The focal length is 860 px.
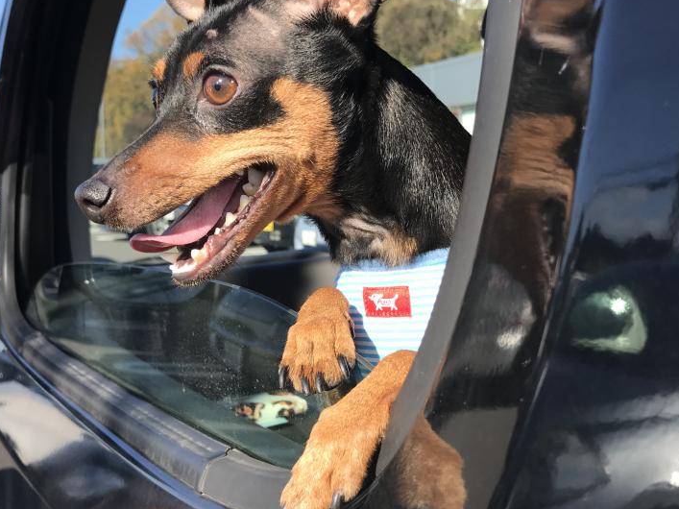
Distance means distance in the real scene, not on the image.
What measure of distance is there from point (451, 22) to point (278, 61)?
17.9m

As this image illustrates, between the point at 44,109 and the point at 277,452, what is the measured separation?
4.61 ft

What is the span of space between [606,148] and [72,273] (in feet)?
5.40

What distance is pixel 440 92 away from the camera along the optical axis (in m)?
8.92

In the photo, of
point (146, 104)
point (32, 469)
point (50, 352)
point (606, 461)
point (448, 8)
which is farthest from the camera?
point (448, 8)

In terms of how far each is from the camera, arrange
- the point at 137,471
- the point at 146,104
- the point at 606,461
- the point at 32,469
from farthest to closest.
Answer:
the point at 146,104, the point at 32,469, the point at 137,471, the point at 606,461

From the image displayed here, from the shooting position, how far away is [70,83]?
7.60ft

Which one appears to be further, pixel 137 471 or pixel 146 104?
pixel 146 104

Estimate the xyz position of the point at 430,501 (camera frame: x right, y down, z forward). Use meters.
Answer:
(0.08, 0.21, 0.74)

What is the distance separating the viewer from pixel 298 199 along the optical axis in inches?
81.2

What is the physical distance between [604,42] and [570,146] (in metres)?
0.08

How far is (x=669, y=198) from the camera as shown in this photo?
694mm

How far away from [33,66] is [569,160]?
1.77 meters

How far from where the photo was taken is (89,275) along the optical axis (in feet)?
6.83

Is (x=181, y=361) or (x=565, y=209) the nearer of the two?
(x=565, y=209)

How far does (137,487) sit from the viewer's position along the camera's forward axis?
124cm

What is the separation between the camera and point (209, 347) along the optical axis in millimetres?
1647

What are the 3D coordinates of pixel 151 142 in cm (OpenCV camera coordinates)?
(-45, -27, 203)

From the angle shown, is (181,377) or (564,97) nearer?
(564,97)

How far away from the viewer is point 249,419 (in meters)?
1.40

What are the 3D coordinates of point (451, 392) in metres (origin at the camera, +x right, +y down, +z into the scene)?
(0.10, 0.12, 0.74)

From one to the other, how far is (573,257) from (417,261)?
129cm

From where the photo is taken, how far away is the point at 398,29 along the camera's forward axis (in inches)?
778
